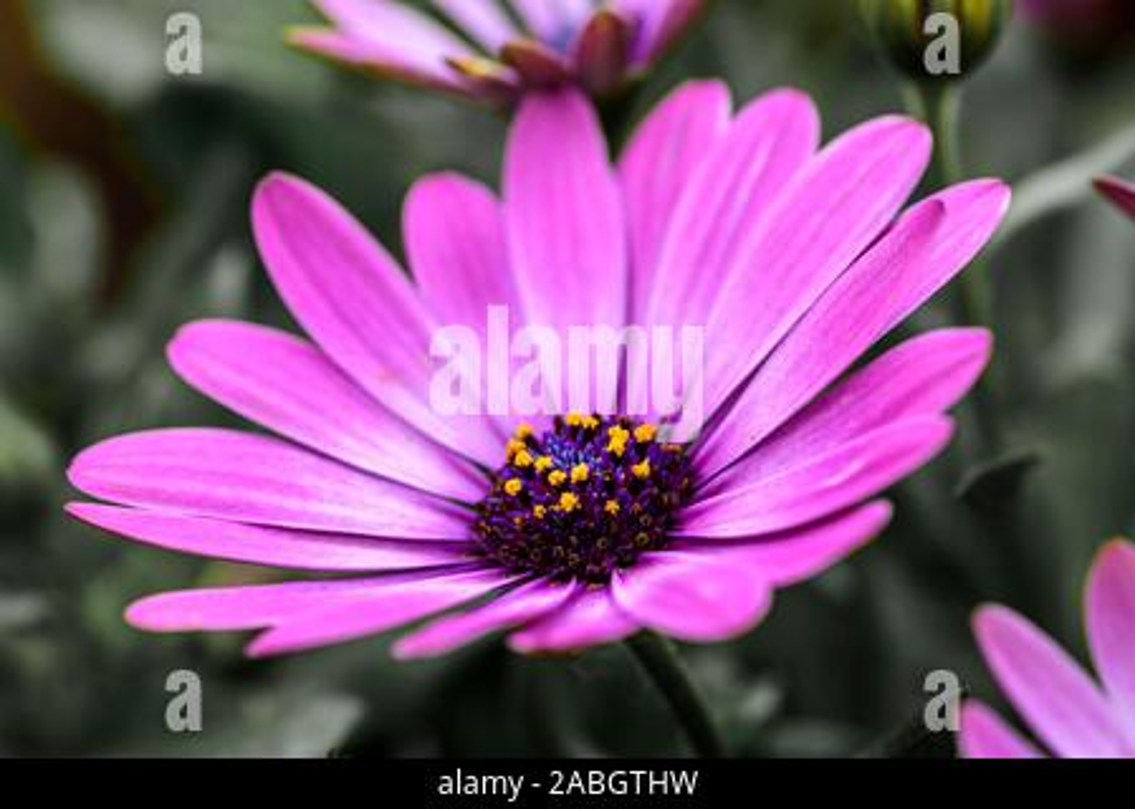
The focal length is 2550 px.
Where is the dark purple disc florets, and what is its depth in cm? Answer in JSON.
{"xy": [582, 499], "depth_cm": 17.3}
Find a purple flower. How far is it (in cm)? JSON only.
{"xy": [564, 476], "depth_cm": 17.3}
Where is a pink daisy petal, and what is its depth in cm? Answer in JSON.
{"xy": [269, 539], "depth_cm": 15.3}
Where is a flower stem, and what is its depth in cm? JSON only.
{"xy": [678, 691], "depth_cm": 15.5}
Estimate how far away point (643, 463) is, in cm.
17.1
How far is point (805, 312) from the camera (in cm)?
15.8
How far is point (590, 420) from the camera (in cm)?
17.8
